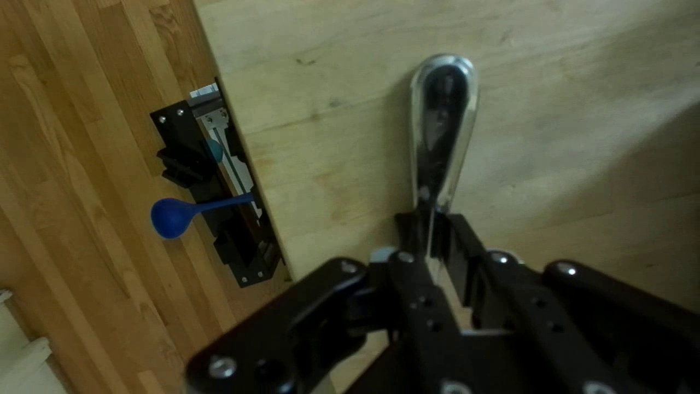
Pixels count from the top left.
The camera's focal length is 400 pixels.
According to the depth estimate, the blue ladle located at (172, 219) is 80.6 cm from the camera.
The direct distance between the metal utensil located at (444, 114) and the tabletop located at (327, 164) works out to 4.9 cm.
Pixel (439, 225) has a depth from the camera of 16.0 cm.
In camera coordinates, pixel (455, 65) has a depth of 13.9 cm.
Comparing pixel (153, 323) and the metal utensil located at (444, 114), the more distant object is pixel (153, 323).
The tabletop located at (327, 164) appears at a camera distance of 16.0 cm.
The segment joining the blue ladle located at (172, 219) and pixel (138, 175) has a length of 38.3 cm.
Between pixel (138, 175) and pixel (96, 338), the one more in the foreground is pixel (138, 175).
